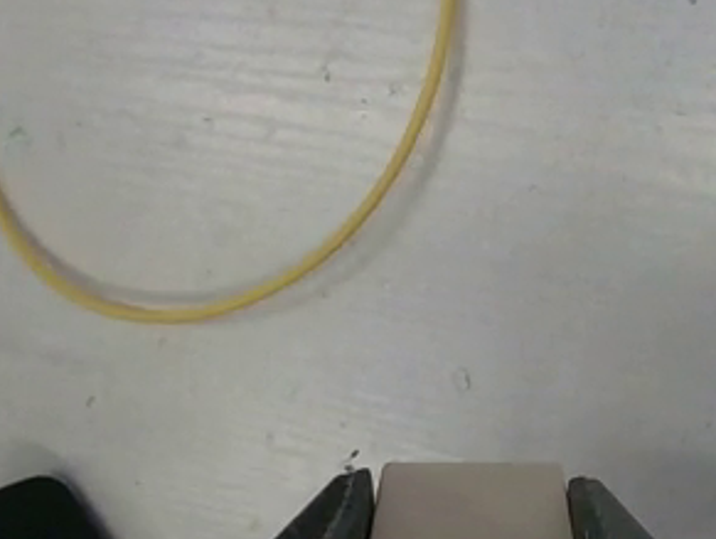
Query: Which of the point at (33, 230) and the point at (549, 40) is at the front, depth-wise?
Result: the point at (549, 40)
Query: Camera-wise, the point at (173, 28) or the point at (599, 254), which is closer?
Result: the point at (599, 254)
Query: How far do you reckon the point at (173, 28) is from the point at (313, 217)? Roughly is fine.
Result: 0.06 m
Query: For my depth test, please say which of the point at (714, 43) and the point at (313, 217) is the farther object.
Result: the point at (313, 217)
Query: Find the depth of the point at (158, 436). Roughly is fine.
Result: 0.25 m
